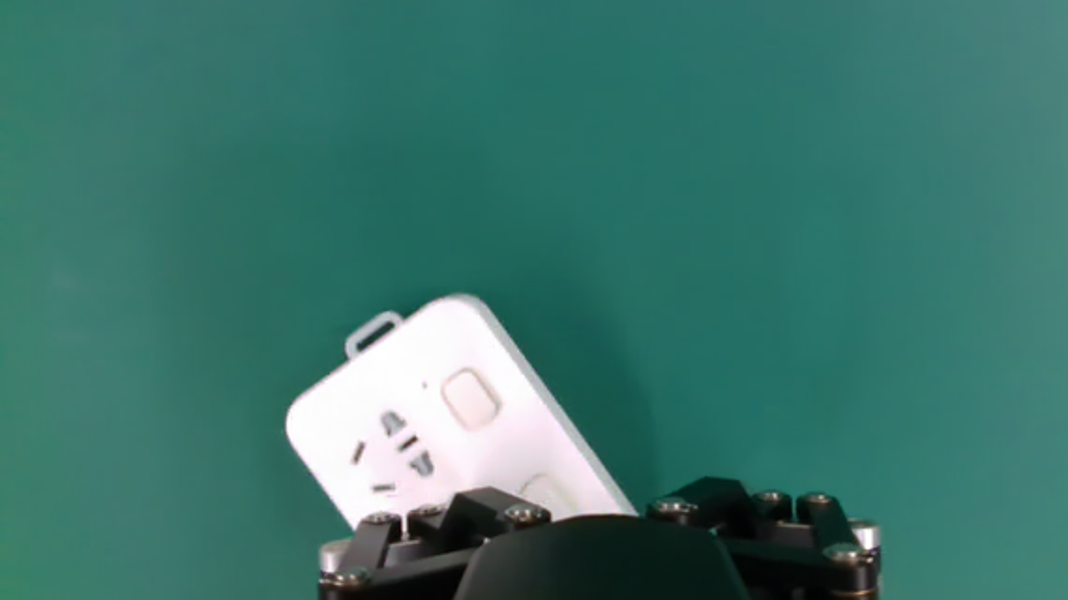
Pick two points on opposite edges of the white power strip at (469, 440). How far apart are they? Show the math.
Real size ≈ 7.5 cm
Endpoints: (353, 524), (544, 386)
Size in the image = sqrt((544 - 353)^2 + (524 - 386)^2) = 236 px
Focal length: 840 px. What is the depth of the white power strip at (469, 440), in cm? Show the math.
Distance = focal length * real size / size in the image = 840 * 7.5 / 236 = 26.7 cm
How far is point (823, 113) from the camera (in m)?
0.30
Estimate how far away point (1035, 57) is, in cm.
29.7
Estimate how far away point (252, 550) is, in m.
0.30
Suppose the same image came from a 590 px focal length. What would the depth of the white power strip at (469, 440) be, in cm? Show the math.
Distance = focal length * real size / size in the image = 590 * 7.5 / 236 = 18.8 cm
